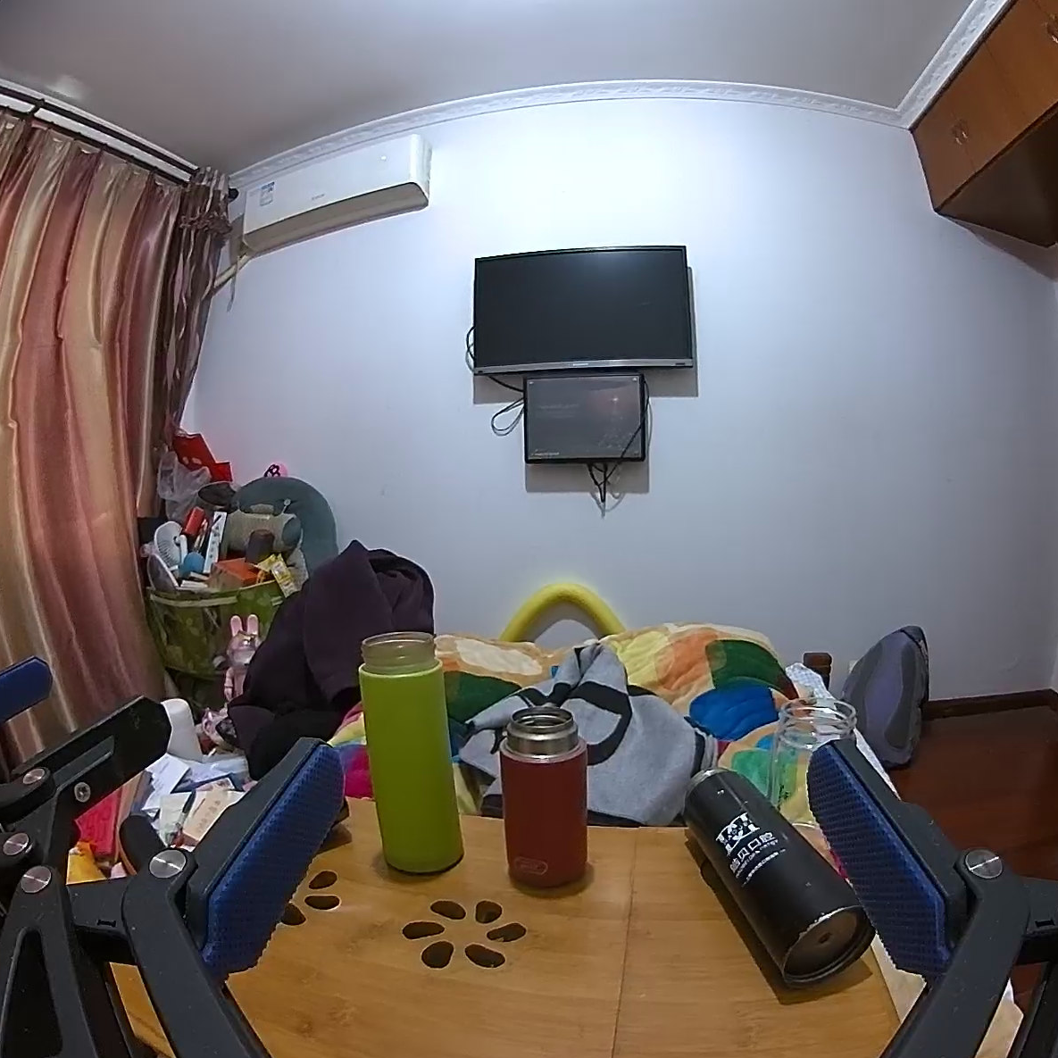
| width of the short red flask at (x=545, y=798) | 2.3 in |
| the black flask at (x=777, y=876) camera range | 11.0 in |
| measured depth of the tall green bottle at (x=411, y=753) | 14.4 in |
